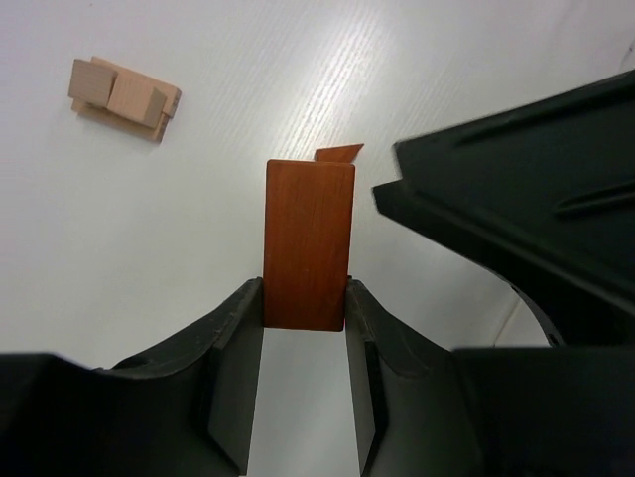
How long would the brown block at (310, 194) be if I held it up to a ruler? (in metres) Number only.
0.059
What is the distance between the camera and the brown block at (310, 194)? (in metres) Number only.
0.129
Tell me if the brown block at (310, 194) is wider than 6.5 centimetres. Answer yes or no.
no
